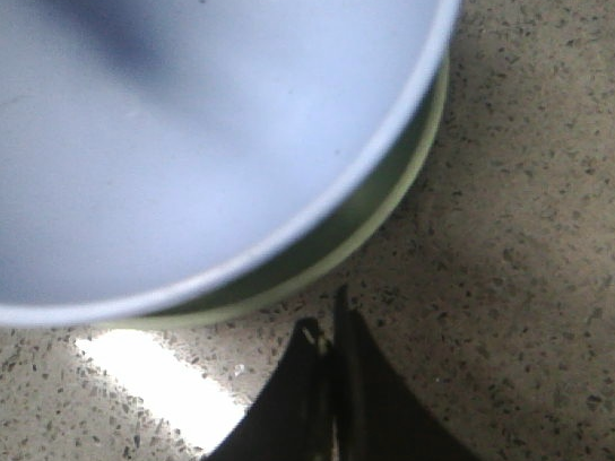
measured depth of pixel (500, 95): 178 mm
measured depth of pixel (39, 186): 144 mm
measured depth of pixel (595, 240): 162 mm
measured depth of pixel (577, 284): 159 mm
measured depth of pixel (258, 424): 78 mm
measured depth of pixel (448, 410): 154 mm
